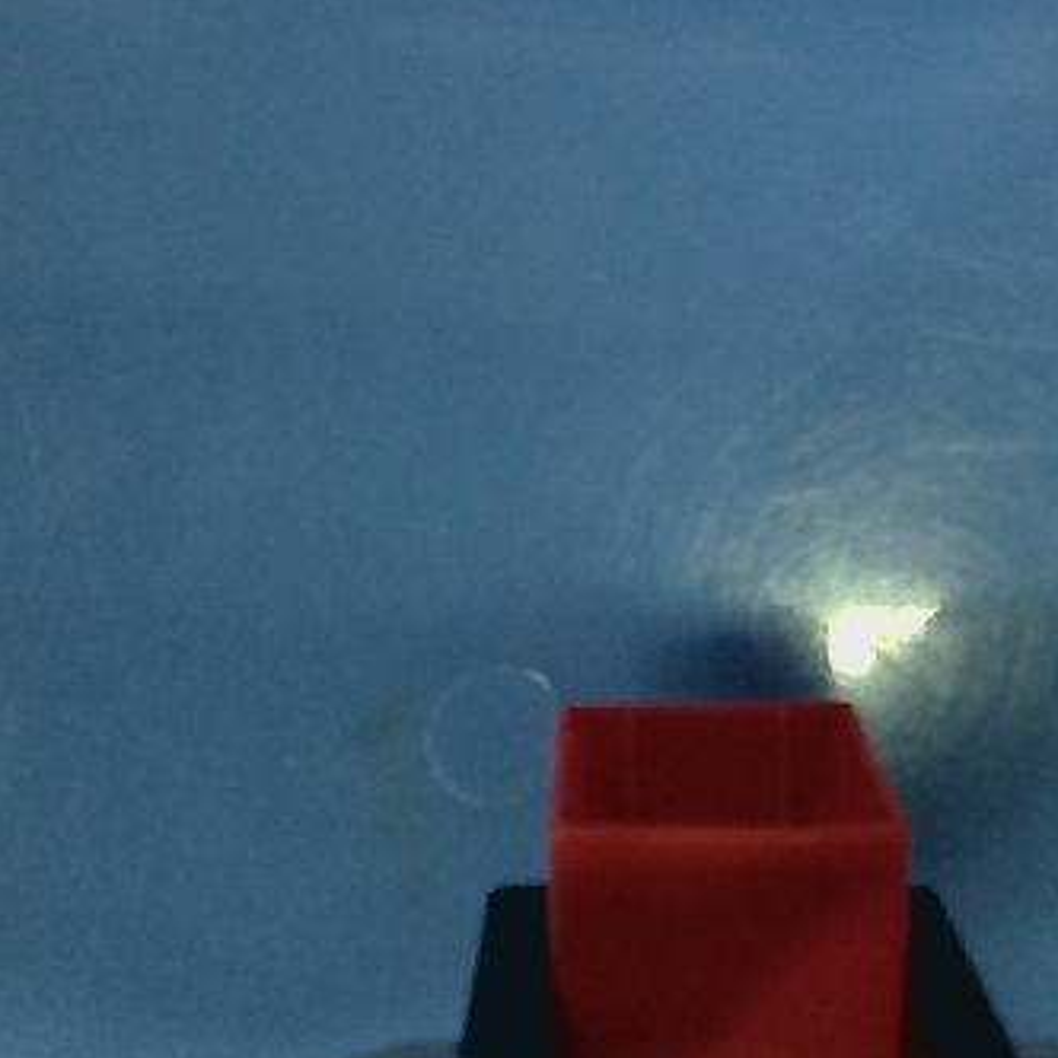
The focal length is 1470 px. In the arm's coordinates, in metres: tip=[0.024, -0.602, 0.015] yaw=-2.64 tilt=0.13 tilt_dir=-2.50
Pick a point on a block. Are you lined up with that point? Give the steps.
Block: at (724, 925)
Going straight down, the gripper lands at: (727, 966)
Gap right in the image ≈ -0.005 m
Gap up in the image ≈ 0.016 m
Image right, in the arm's axes = (cos(yaw), sin(yaw)) = (cos(-2.64), sin(-2.64)) = (-0.877, -0.481)
Image up, in the arm's axes = (-sin(yaw), cos(yaw)) = (0.481, -0.877)
Move = gap right × image right + gap up × image up = -0.005 × (-0.877, -0.481) + 0.016 × (0.481, -0.877) = (0.012, -0.012) m
Goal = tip + move = (0.024, -0.602) + (0.012, -0.012) = (0.036, -0.614) m
Distance to move = √(0.012² + (-0.012)²) = 0.017 m
Lined up (within 0.02 m)? 0.017 < 0.02, so yes
